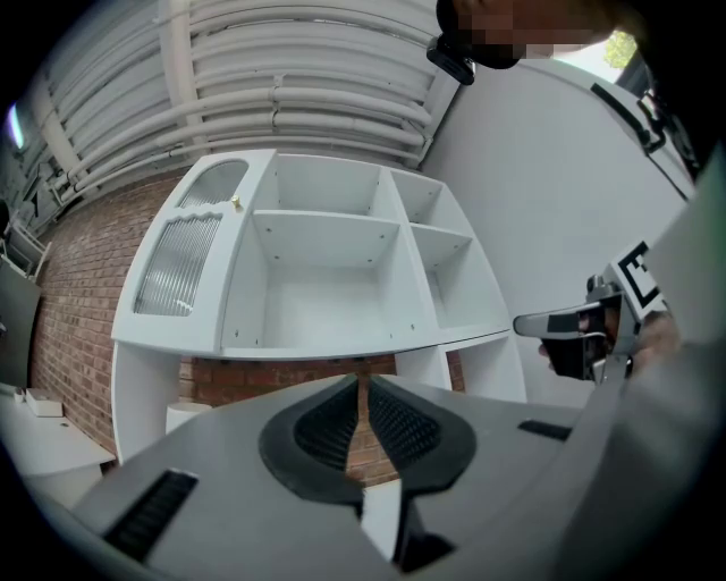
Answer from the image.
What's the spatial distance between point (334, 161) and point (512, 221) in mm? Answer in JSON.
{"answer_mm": 839}
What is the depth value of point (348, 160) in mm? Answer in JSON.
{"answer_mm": 539}
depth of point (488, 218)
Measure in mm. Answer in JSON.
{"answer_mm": 761}
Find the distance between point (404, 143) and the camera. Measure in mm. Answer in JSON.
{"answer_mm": 985}
